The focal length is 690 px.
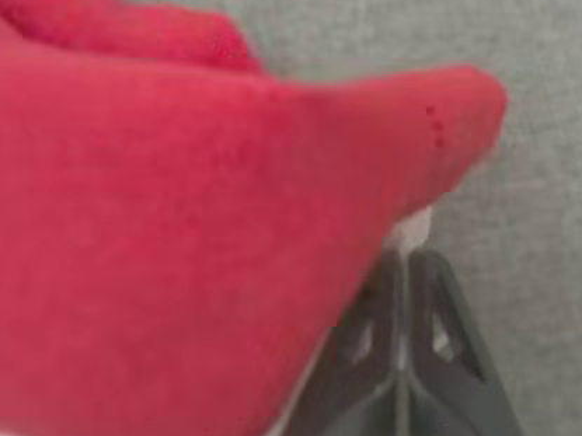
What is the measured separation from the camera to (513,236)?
11.1 cm

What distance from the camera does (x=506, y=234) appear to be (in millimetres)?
112

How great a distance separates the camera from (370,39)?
130 mm

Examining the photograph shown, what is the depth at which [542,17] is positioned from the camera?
4.73 inches

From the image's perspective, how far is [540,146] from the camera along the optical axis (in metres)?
0.114

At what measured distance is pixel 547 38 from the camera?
0.119 meters
